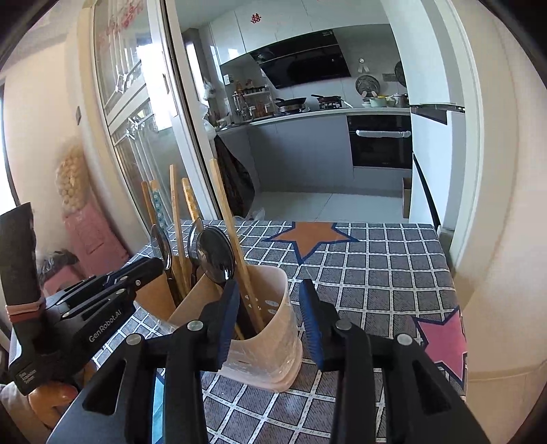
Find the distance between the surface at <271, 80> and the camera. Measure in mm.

1912 millimetres

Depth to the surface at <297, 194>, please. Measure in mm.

2066 millimetres

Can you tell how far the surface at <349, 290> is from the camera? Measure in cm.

28.8 centimetres

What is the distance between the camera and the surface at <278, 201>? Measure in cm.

202.9 centimetres

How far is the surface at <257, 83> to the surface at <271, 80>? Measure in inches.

8.9 inches

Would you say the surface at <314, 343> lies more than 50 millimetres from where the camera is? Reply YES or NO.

YES

